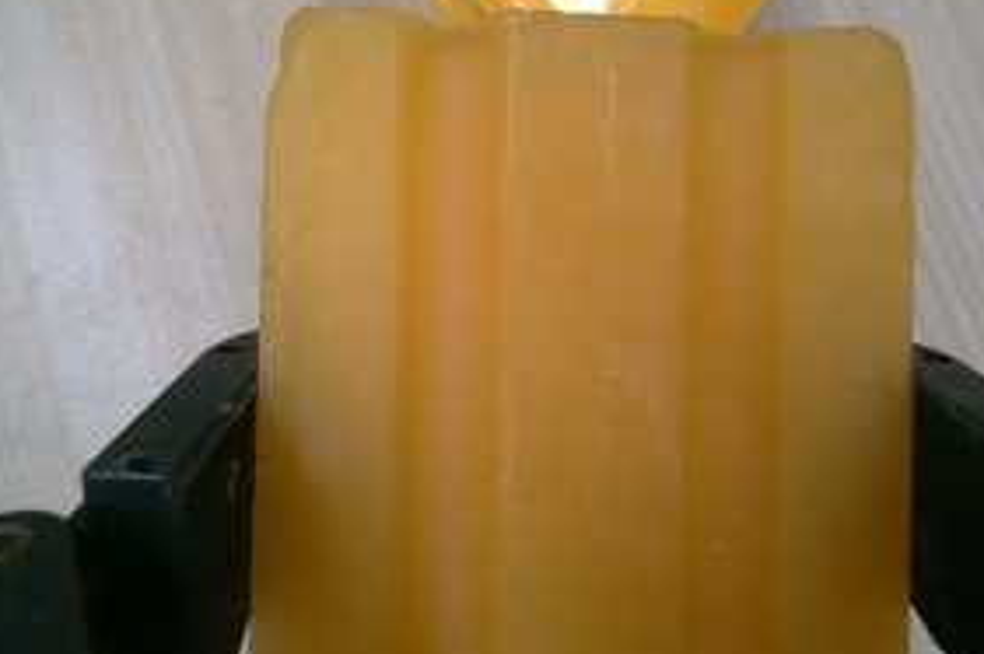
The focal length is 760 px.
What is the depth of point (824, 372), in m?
0.075
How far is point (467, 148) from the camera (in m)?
0.074
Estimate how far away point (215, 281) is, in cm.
17.4
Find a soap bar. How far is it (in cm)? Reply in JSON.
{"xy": [583, 515], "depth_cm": 7.2}
